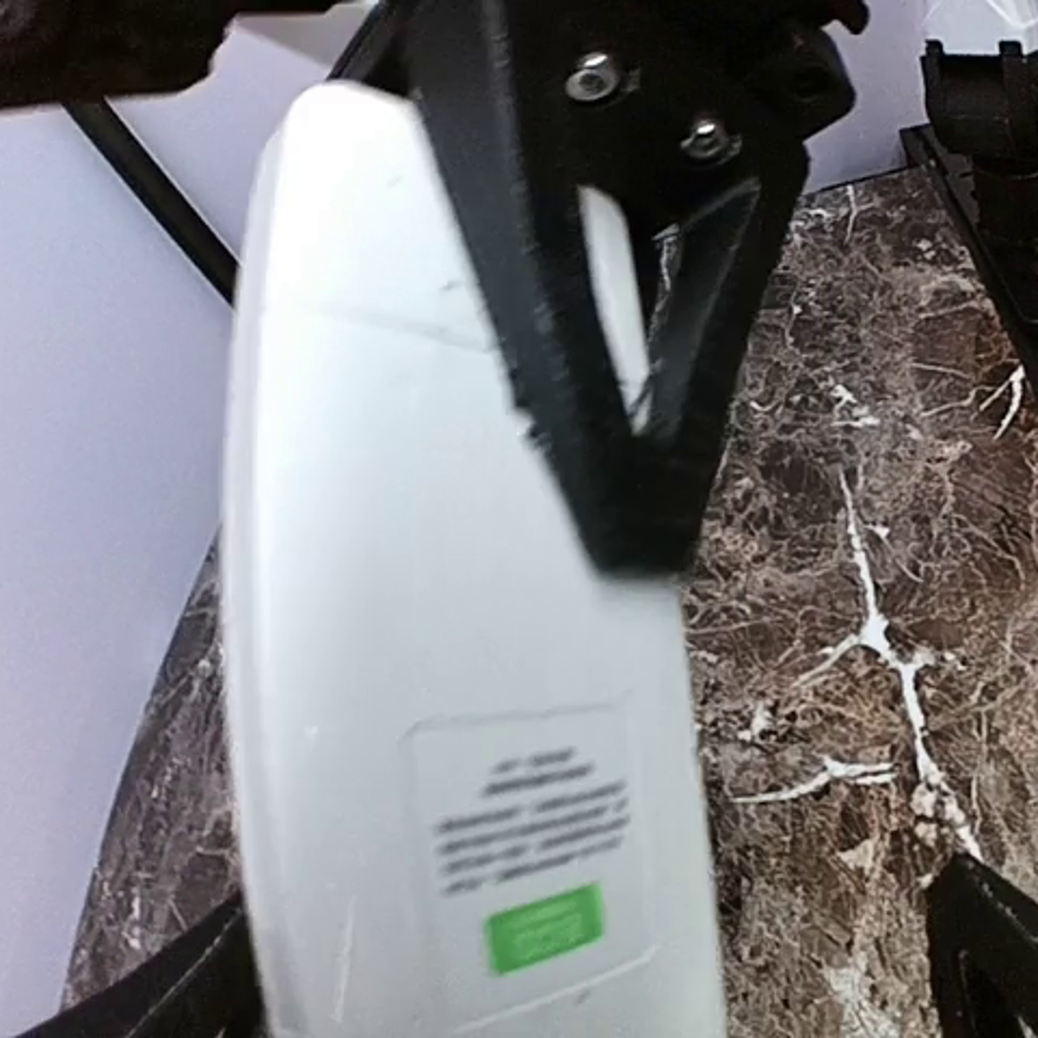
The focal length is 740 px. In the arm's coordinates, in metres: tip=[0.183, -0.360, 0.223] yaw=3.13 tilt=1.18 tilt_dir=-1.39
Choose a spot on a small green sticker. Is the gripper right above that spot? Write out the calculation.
Small green sticker: at (550, 928)
Going straight down, the gripper lands at: (620, 914)
Gap right in the picture ≈ 0.004 m
Gap up in the picture ≈ -0.007 m
Picture right, in the arm's axes = (cos(yaw), sin(yaw)) = (cos(3.13), sin(3.13)) = (-1.000, 0.012)
Picture up, in the arm's axes = (-sin(yaw), cos(yaw)) = (-0.012, -1.000)
Move = gap right · picture right + gap up · picture up = 0.004 · (-1.000, 0.012) + (-0.007) · (-0.012, -1.000) = (-0.004, 0.007) m
Goal = tip + move = (0.183, -0.360) + (-0.004, 0.007) = (0.179, -0.353) m
Length of the move = √((-0.004)² + 0.007²) = 0.008 m
Lined up (within 0.02 m)? 0.008 < 0.02, so yes
